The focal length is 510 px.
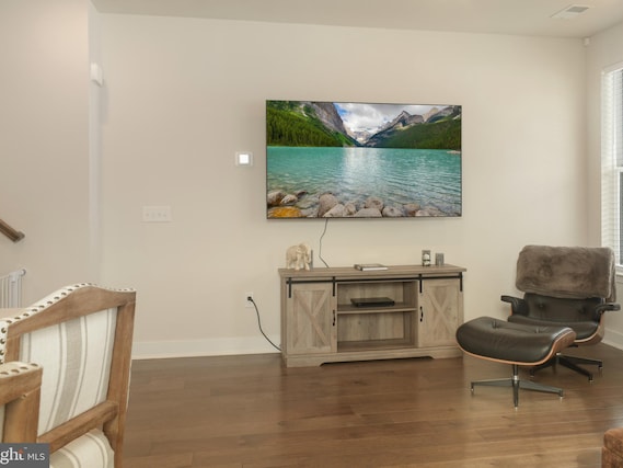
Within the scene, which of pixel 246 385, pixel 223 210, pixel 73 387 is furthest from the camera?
pixel 223 210

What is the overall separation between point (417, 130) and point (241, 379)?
2.44 metres

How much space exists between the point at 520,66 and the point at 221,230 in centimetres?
307

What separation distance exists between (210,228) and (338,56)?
5.96 ft

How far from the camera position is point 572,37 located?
469 centimetres

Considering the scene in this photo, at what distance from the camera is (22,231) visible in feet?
12.1

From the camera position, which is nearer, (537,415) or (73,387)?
(73,387)

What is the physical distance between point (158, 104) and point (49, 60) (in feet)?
2.63

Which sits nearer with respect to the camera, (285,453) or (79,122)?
(285,453)

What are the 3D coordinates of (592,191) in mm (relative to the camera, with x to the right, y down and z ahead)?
(2608, -396, 4691)

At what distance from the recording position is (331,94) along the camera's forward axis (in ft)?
14.3

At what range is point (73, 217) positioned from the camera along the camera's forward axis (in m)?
3.78

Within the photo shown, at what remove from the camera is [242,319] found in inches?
171

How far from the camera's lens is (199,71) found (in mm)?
4200

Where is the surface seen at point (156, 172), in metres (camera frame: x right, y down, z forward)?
(-1.25, -0.49, 4.17)

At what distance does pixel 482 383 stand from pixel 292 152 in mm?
2211

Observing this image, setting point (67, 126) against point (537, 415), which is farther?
point (67, 126)

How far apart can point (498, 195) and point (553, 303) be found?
109 centimetres

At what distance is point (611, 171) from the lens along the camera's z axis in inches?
179

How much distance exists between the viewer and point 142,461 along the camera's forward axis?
96.5 inches

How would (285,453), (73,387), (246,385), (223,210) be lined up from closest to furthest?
(73,387) → (285,453) → (246,385) → (223,210)

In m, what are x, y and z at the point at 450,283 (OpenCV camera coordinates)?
(1.12, 0.40, 4.12)

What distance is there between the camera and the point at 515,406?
10.0 ft
